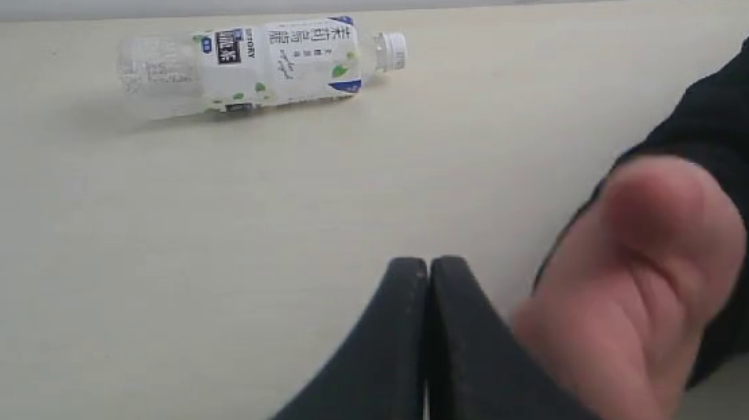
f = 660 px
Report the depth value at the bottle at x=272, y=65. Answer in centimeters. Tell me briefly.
The camera sees the bottle at x=272, y=65 at a depth of 49.2 cm.

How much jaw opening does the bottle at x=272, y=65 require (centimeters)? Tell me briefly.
To fit around the bottle at x=272, y=65, the fingers should spread 6.1 cm.

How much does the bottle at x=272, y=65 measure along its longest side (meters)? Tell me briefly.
End to end, the bottle at x=272, y=65 spans about 0.214 m.

